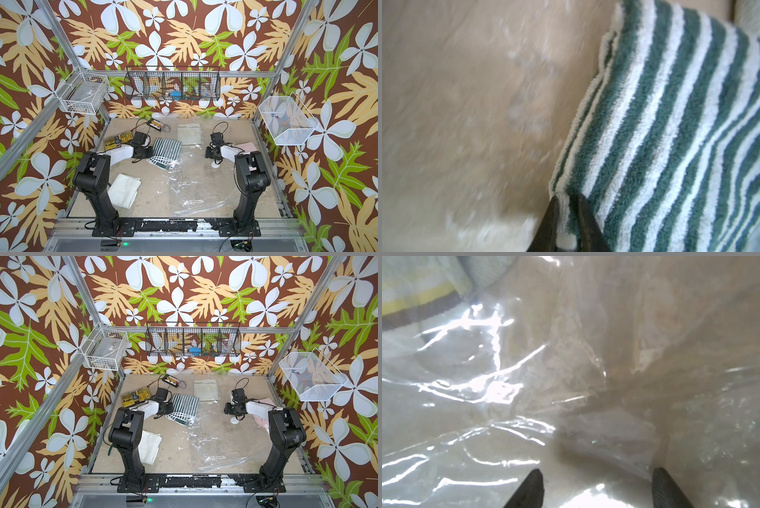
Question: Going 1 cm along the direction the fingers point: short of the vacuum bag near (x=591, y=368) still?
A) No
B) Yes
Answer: B) Yes

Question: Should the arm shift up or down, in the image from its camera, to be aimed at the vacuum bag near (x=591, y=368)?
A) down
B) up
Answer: B) up

